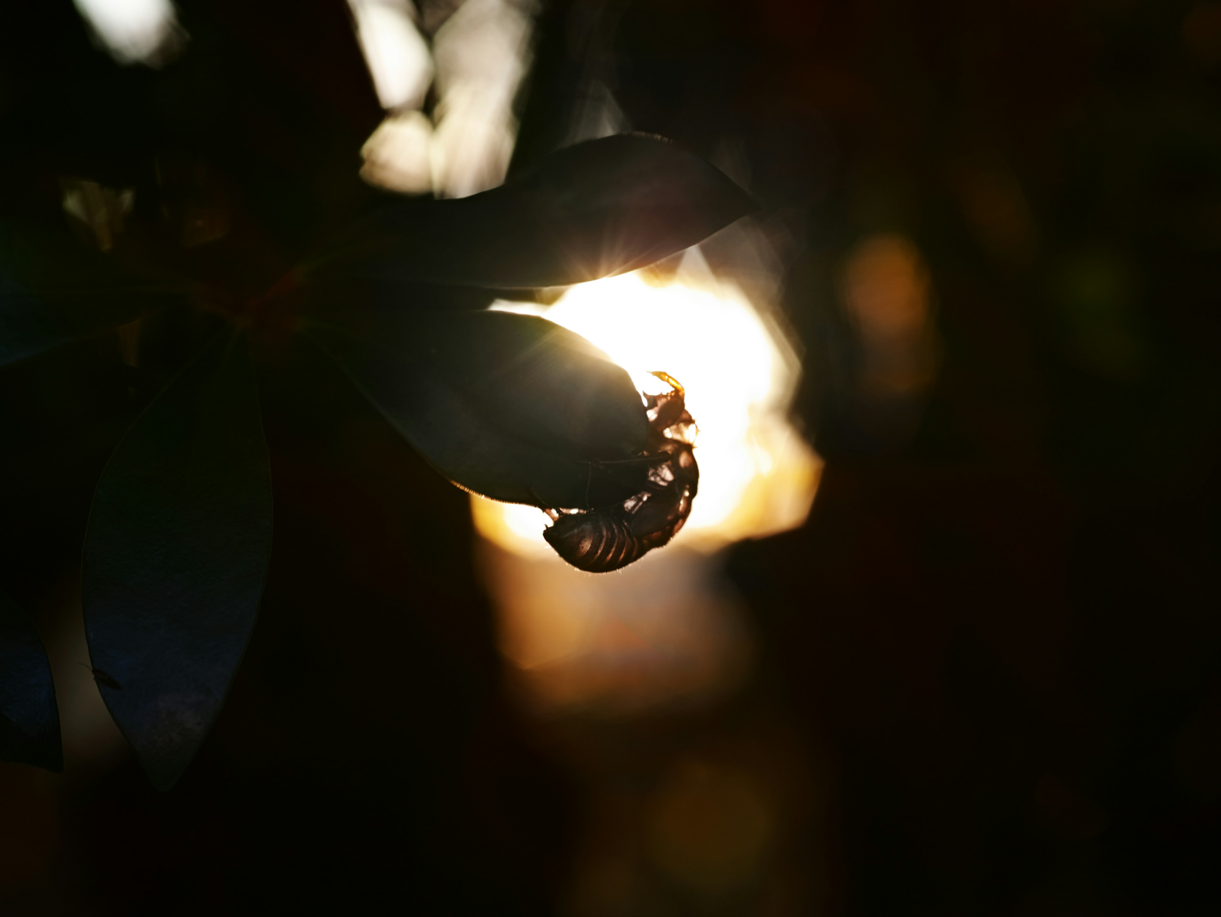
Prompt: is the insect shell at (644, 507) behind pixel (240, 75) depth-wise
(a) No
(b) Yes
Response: (a) No

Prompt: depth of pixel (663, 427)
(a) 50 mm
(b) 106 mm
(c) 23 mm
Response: (b) 106 mm

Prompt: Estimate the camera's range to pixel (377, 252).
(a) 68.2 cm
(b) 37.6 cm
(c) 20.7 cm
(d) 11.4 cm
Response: (d) 11.4 cm

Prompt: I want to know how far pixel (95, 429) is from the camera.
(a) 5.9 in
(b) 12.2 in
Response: (a) 5.9 in

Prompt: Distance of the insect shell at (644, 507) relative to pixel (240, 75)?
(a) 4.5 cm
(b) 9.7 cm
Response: (b) 9.7 cm

